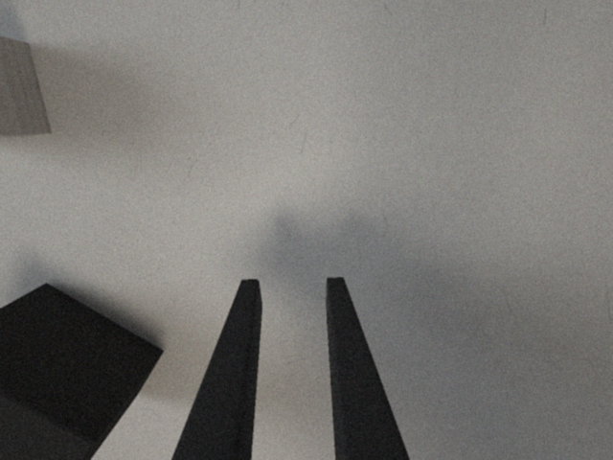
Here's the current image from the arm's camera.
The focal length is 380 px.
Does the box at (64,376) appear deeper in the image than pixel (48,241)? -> no
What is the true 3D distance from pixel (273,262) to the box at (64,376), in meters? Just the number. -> 0.098
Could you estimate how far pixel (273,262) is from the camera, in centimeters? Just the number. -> 18.3
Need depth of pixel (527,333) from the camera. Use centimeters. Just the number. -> 18.3
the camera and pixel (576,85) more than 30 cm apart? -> no
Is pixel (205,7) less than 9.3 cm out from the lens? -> no
